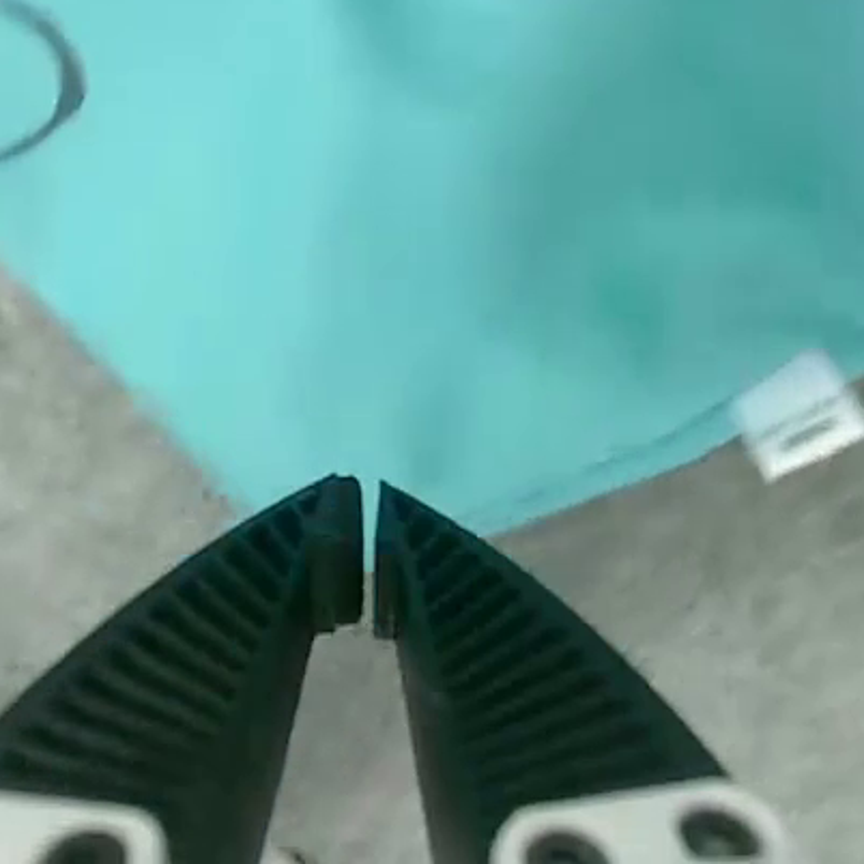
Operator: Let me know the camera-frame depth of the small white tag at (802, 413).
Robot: 17.8 cm
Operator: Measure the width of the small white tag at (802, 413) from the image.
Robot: 2.0 cm
